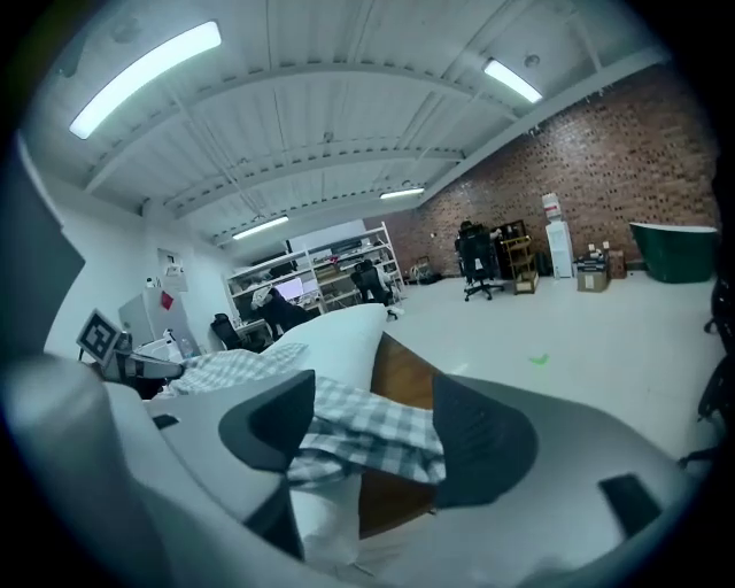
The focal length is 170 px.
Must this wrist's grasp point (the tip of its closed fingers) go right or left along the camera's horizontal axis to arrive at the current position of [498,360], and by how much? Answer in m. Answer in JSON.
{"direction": "right", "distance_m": 1.027}

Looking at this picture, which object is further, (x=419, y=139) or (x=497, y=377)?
(x=419, y=139)

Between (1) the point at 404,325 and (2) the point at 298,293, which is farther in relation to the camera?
(2) the point at 298,293

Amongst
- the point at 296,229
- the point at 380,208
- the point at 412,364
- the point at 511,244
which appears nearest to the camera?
the point at 412,364

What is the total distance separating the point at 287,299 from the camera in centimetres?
312.4

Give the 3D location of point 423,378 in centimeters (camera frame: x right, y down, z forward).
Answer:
(12.9, 21.1, 39.2)

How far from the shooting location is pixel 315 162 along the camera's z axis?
2.166 metres

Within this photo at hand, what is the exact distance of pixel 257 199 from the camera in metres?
2.565

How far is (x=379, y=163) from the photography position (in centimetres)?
281.1

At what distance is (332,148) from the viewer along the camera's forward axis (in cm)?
205.7

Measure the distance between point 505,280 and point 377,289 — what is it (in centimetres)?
244.8

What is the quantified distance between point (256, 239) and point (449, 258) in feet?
16.834

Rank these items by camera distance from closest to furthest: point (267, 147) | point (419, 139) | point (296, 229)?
point (267, 147)
point (419, 139)
point (296, 229)

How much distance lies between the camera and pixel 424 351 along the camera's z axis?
167.4 cm

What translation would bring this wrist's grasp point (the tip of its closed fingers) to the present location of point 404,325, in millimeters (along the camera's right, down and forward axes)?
(512, 428, 2430)

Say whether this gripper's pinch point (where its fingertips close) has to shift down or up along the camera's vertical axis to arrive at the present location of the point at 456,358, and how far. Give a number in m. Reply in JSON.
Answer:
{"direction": "down", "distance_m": 0.527}

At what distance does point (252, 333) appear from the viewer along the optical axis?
306.4 centimetres

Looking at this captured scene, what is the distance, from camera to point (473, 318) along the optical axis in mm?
1957

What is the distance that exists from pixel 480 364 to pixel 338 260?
10.753ft

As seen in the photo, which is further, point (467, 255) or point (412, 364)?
point (467, 255)

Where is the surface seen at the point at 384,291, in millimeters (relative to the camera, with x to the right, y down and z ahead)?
(219, -45, 2913)

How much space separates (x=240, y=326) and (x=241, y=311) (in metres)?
0.363

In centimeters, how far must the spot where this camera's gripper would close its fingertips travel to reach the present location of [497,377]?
137.1

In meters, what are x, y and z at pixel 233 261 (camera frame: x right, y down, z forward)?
(-3.664, -0.867, 3.820)

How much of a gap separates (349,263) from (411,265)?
3090 millimetres

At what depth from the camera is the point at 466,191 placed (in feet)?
10.596

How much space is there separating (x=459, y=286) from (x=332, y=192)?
11.475ft
